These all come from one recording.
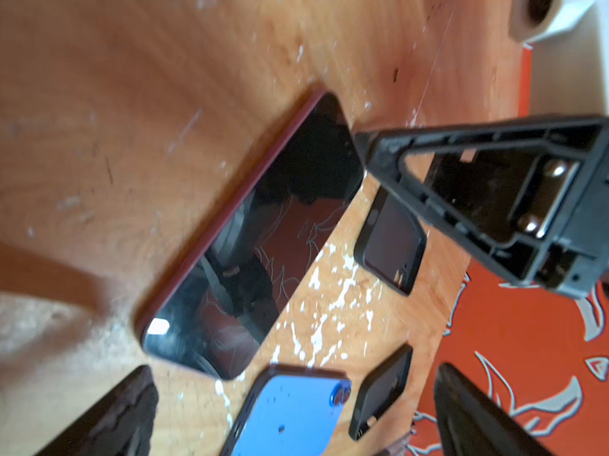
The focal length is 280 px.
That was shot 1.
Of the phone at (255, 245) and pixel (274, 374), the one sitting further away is pixel (274, 374).
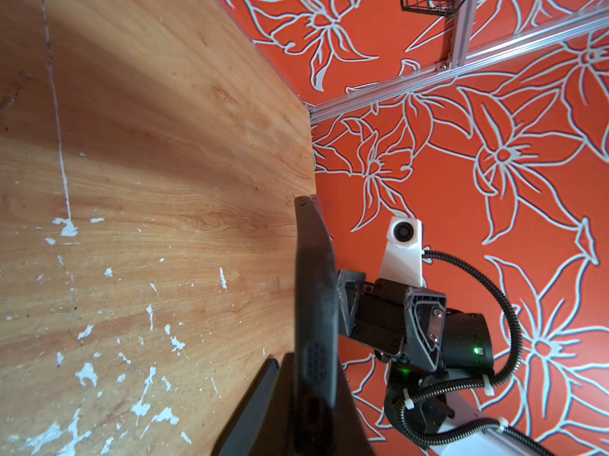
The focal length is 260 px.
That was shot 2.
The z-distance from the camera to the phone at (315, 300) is 62 millimeters.
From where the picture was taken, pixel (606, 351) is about 514 millimeters away.
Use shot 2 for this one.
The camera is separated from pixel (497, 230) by 599 millimeters.
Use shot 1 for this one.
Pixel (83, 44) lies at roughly 77 millimeters from the camera.
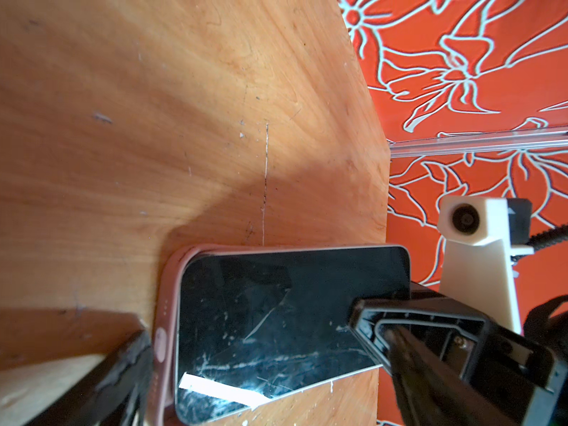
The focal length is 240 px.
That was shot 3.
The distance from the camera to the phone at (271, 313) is 123 millimeters.
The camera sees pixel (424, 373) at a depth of 80 millimeters.
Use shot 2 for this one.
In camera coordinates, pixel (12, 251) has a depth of 173 millimeters.
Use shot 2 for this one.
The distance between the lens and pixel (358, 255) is 735 millimeters.
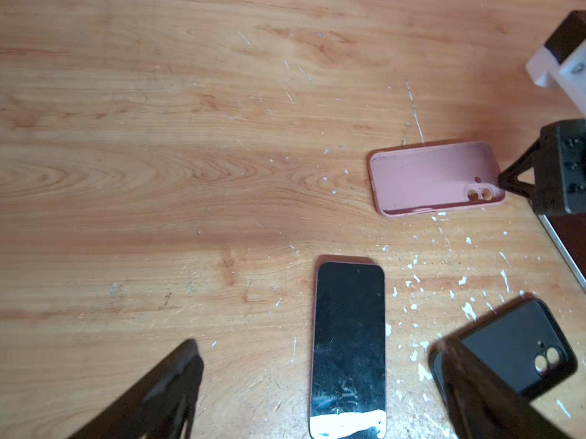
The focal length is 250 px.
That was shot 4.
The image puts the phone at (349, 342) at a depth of 237 millimeters.
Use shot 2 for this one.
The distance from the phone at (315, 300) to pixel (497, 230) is 701 millimeters.
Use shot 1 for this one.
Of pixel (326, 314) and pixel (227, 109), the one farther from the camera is pixel (326, 314).
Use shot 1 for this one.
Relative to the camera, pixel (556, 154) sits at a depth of 111 millimeters.
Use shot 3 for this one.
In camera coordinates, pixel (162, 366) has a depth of 94 millimeters.
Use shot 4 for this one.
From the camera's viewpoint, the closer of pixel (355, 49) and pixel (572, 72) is pixel (572, 72).
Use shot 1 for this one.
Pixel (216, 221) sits 124 millimeters from the camera.
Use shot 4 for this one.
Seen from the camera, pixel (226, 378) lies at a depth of 235 millimeters.
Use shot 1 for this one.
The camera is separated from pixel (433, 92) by 275 millimeters.
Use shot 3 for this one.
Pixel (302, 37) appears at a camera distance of 203 millimeters.
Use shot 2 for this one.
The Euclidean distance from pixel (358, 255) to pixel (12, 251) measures 666 millimeters.
